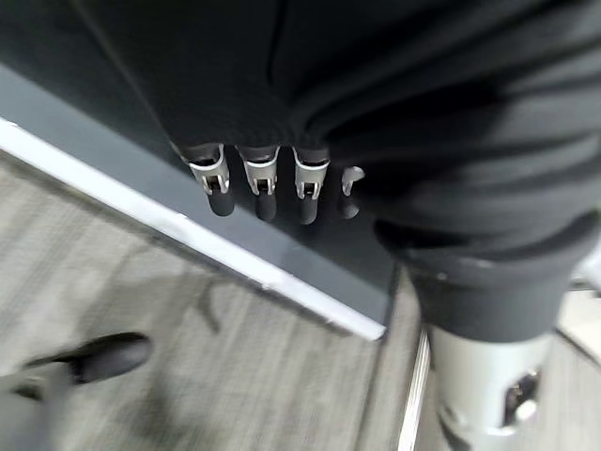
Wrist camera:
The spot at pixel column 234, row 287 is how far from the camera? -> 62.1 centimeters.
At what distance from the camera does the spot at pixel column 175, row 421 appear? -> 53.0 centimeters.
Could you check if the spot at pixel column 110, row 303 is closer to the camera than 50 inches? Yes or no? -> Yes.
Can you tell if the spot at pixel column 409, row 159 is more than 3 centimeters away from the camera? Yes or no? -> Yes.
